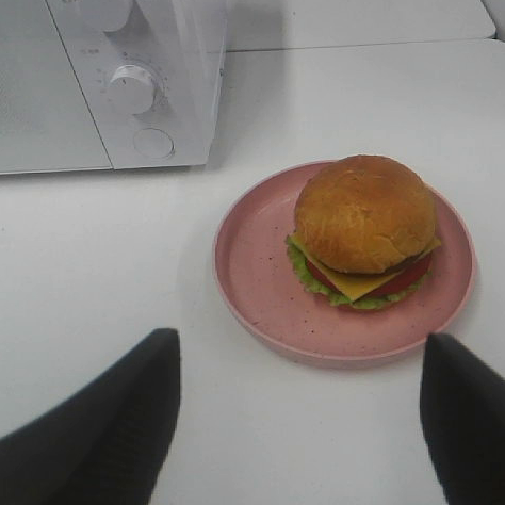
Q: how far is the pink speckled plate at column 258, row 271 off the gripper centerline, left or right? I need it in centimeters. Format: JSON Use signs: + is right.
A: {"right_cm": -3.7}
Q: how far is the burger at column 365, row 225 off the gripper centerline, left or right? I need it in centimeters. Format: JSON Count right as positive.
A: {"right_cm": 4.0}
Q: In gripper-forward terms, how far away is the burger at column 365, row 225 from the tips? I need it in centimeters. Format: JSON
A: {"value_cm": 22.9}
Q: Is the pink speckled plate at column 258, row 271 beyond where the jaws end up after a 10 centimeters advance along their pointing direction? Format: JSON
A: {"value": true}
